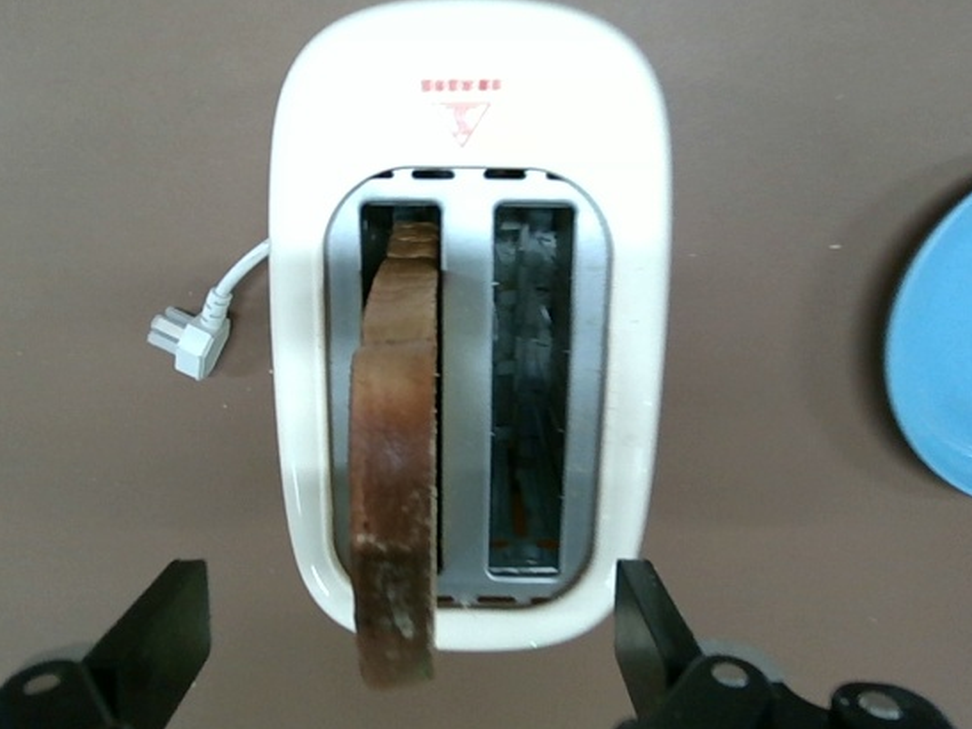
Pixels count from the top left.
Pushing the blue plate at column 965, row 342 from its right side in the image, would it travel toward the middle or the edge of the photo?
The middle
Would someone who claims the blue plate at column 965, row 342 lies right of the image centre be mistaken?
No
